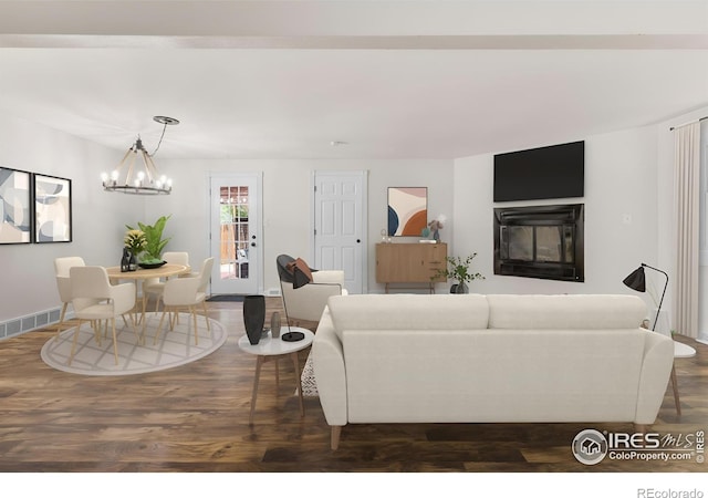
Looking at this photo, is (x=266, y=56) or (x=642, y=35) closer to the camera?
(x=642, y=35)

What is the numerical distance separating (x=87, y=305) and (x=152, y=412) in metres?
1.85

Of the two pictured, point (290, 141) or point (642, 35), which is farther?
point (290, 141)

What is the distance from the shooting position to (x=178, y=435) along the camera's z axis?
2.11m

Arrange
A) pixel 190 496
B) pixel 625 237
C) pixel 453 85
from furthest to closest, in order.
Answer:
pixel 625 237
pixel 453 85
pixel 190 496

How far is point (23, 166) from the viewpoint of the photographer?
420 centimetres

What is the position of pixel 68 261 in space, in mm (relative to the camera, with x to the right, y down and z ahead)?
(-3144, 140, 3969)

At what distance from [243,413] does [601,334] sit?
7.11 ft

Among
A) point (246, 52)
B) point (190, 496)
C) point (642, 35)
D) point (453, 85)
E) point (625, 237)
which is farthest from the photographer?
point (625, 237)

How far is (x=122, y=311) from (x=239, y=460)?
2.30 meters

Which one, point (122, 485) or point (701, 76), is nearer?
point (122, 485)

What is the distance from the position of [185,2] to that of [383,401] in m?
2.40

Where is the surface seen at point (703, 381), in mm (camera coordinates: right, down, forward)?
(2710, 1026, 2803)

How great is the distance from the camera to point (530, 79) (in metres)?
3.05

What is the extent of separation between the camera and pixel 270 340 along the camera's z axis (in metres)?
2.37

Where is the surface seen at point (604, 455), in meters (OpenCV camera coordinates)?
(1.32, 1.09, 1.91)

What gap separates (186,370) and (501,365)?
99.9 inches

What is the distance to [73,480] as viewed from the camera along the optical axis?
1.73 m

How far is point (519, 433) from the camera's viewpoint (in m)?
2.11

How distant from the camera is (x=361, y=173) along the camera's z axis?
630 centimetres

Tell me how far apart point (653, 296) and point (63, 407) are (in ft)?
19.3

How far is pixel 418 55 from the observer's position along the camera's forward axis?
106 inches

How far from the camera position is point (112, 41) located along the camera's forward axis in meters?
2.00
